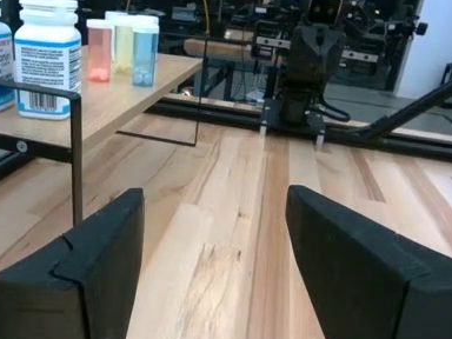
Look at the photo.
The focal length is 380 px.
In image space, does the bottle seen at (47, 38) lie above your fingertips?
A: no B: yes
B
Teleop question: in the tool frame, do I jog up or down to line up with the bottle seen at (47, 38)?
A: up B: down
A
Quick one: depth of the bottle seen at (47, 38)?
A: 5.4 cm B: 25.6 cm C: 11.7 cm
B
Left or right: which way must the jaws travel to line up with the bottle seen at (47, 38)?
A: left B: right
A
